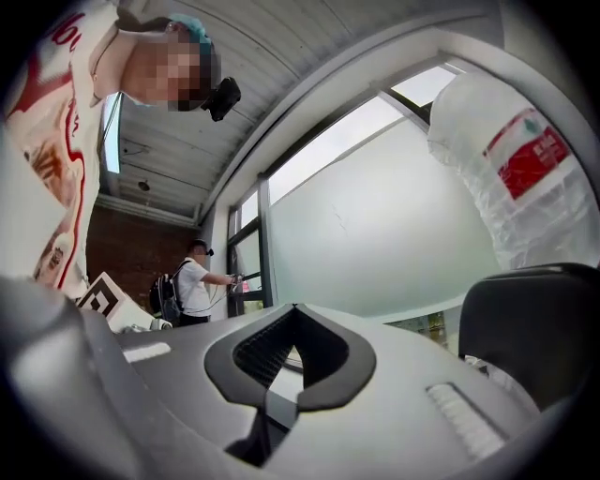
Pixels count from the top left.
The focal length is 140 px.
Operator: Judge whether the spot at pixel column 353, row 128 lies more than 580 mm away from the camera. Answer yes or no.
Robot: yes
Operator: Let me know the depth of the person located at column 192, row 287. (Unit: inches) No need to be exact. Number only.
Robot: 38
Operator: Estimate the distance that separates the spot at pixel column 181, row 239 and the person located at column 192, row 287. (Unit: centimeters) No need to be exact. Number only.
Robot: 189
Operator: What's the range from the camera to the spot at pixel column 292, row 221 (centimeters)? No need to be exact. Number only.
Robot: 125
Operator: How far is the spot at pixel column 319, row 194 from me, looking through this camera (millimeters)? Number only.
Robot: 1105
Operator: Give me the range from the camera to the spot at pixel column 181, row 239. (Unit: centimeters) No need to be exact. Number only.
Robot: 223
